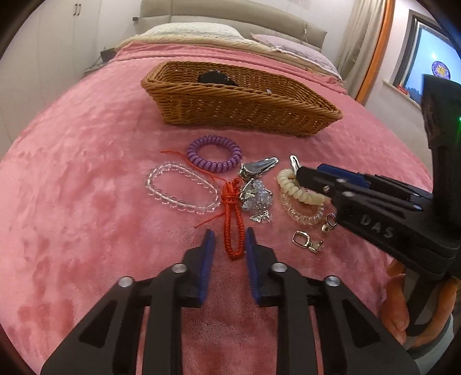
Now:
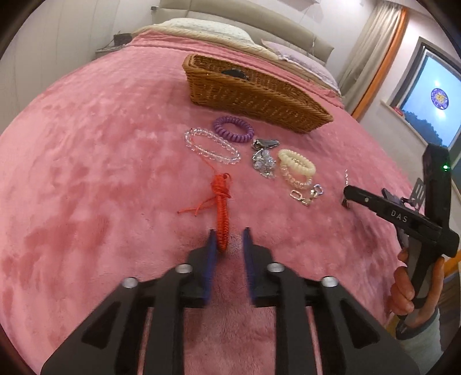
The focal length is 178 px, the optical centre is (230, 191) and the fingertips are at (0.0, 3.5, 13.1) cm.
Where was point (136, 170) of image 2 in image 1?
[91, 241]
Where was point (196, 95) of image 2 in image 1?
[166, 114]
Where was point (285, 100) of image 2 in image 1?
[278, 102]
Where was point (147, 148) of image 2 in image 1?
[102, 206]
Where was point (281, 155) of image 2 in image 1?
[280, 180]
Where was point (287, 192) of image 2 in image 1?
[289, 237]
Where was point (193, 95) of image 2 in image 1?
[163, 114]
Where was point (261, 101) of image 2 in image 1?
[249, 106]
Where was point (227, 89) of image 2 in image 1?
[199, 101]
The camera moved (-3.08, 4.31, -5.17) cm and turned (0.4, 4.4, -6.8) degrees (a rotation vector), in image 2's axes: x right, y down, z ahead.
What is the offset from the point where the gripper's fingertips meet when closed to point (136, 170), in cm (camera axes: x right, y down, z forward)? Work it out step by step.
Same point in image 1: (91, 241)
Lens distortion: too large to triangulate
Depth by eye ~ 13.9 cm
Right of the camera ~ -8.2 cm
Down from the camera ~ -1.8 cm
From the fingertips = (right, down, depth) - fingertips = (-8.2, -1.8, 13.9) - (0.0, 3.5, 13.1) = (-8.2, -5.3, 0.8) cm
Would closing now pinch that exact spot? no
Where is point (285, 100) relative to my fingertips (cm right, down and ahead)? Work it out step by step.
Same point in image 1: (278, 102)
Lens distortion: too large to triangulate
Depth by eye ~ 23.5 cm
Right of the camera ~ 8.3 cm
Down from the camera ~ -13.7 cm
From the fingertips = (right, down, depth) - fingertips = (8.3, -13.7, 23.5) - (0.0, 3.5, 13.1) = (8.3, -17.2, 10.4) cm
Would closing now pinch that exact spot? no
